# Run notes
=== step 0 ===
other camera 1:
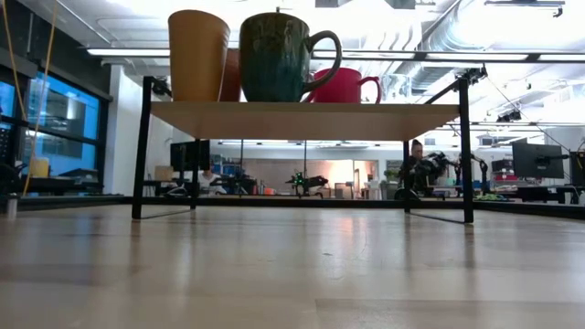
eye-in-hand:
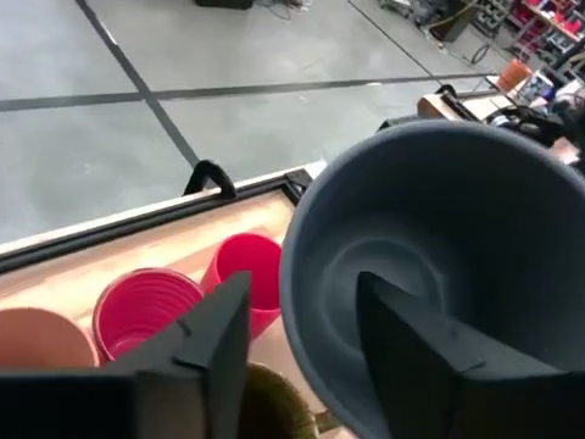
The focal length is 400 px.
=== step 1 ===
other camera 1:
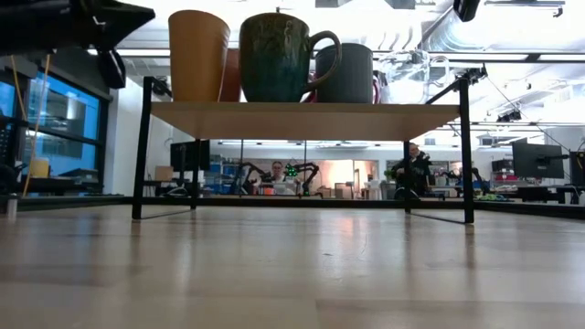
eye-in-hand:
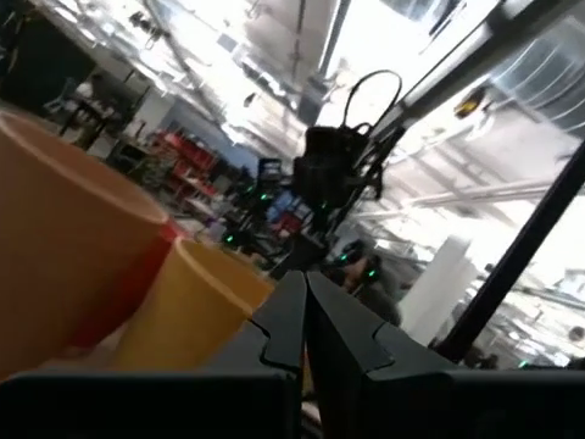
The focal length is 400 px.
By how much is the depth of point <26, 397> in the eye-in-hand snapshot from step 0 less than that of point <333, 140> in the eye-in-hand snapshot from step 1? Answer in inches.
21.4 inches
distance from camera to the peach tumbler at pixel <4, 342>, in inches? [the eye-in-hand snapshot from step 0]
9.2 inches
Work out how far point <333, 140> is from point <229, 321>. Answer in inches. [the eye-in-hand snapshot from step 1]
18.2 inches
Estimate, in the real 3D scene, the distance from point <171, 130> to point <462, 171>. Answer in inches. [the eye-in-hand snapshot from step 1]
160.1 inches
